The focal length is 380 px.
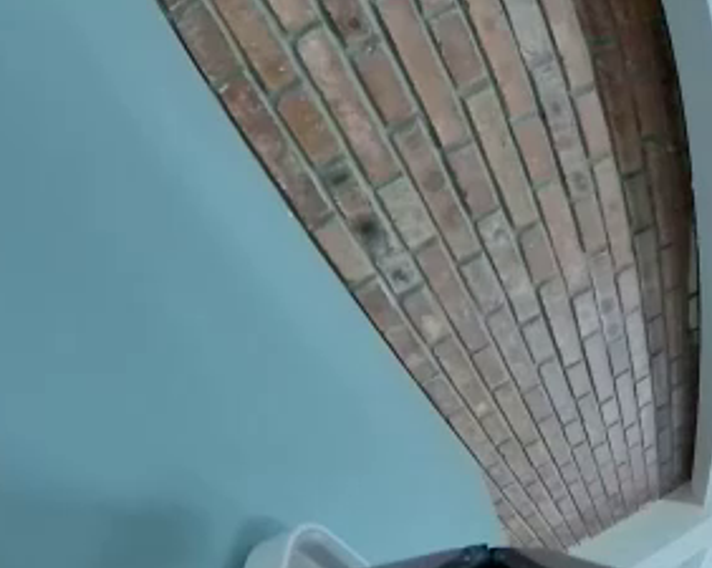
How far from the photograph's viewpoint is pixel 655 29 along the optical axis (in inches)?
19.26

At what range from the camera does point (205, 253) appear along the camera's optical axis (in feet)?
1.098

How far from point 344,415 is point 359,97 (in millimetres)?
445

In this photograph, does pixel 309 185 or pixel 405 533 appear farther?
pixel 309 185

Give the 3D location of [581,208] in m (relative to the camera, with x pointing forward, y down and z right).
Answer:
(0.626, -0.157, 0.404)

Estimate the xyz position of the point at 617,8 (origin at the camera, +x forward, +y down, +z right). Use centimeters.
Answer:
(48.6, -49.0, 38.3)

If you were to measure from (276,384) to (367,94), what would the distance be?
17.44 inches

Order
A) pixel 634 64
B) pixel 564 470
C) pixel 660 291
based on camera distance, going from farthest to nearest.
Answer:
1. pixel 564 470
2. pixel 660 291
3. pixel 634 64

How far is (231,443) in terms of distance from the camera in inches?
8.91

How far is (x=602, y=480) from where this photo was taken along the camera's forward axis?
97.9 centimetres

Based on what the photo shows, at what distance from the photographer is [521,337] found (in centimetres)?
73.6

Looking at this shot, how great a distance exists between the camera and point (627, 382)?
80.3cm

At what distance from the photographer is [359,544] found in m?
0.255

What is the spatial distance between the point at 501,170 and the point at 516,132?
67mm

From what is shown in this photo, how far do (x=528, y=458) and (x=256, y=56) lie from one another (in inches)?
41.88

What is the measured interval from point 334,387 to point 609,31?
695 mm

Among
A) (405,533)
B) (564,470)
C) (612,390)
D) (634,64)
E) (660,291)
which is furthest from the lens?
(564,470)

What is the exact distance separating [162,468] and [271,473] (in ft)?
0.268

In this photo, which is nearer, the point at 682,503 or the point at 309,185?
the point at 309,185

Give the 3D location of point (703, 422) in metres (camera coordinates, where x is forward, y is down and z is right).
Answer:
(0.798, 0.410, 1.056)

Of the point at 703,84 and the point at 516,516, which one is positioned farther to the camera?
the point at 516,516

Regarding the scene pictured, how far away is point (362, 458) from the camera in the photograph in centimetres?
36.0

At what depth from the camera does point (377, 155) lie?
59.7cm
